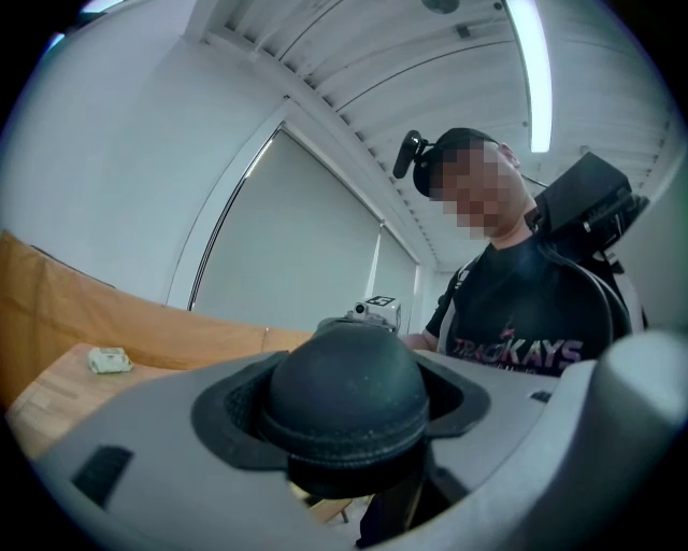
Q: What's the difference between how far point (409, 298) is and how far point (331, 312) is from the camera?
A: 5.1 feet farther.
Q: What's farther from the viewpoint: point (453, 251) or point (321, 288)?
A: Point (453, 251) is deeper.
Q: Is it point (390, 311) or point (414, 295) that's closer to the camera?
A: That would be point (390, 311).
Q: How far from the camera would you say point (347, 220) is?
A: About 5.6 feet from the camera.
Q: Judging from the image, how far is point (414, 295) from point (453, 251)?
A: Best guess: 4.4 feet.
